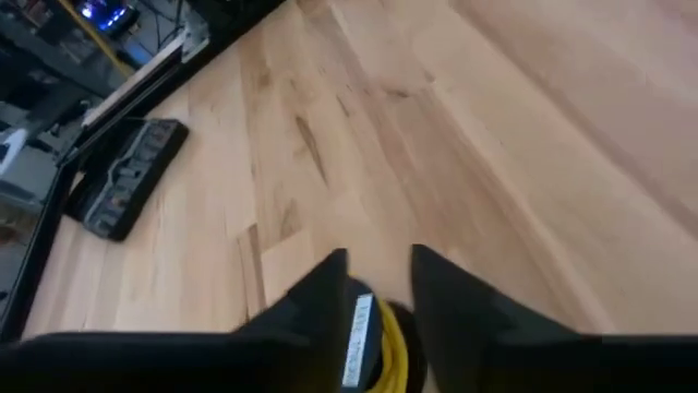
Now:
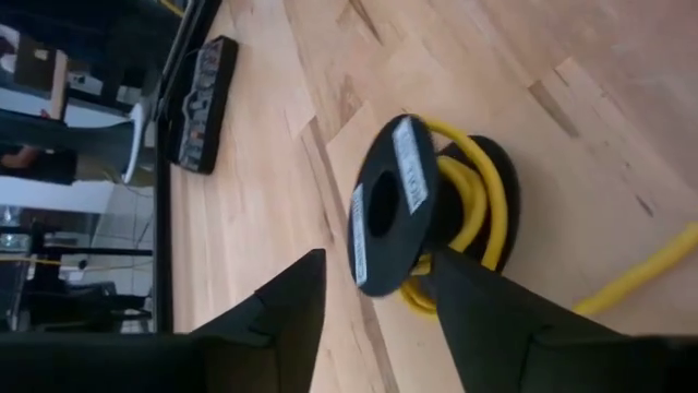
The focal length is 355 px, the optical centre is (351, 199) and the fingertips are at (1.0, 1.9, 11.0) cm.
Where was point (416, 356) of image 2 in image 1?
out of view
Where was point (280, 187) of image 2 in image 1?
[203, 278]
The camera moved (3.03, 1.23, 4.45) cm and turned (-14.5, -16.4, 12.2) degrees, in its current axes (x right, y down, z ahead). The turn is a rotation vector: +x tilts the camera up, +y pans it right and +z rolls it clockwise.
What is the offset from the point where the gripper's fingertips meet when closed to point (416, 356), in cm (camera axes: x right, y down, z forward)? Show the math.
In image 1: out of view, so can't triangulate
Depth ≈ 16.1 cm
Right of the camera = (x - centre x) × depth / focal length = (416 - 351) × 16.1 / 355 = 2.9 cm
Down from the camera = (y - centre y) × depth / focal length = (356 - 199) × 16.1 / 355 = 7.1 cm
Offset = (right, down, depth) - fingertips = (2.9, 7.1, 16.1) - (1.0, 1.9, 11.0) = (1.9, 5.2, 5.1) cm
Between the fingers? no
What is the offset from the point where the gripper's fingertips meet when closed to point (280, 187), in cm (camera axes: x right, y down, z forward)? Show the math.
In image 1: (203, 278)
Lens distortion: small
Without the rotation = (203, 278) rotated by (14.5, 16.4, -12.2) degrees = (323, 201)
Shift in x = 323 - 280 = 43 px
Pixels from centre = 323 - 351 = -28 px
Depth = (focal length × move right - pixels from centre × move ahead) / shift = (355 × 3.03 - (-28) × 4.45) / 43 = (1075.65 - (-124.6)) / 43 = 1200.25 / 43 = 27.9 cm
Right of the camera = (x - centre x) × depth / focal length = (280 - 351) × 27.9 / 355 = -5.6 cm
Down from the camera = (y - centre y) × depth / focal length = (187 - 199) × 27.9 / 355 = -0.9 cm
Offset = (right, down, depth) - fingertips = (-5.6, -0.9, 27.9) - (1.0, 1.9, 11.0) = (-6.6, -2.8, 16.9) cm
Between the fingers? no
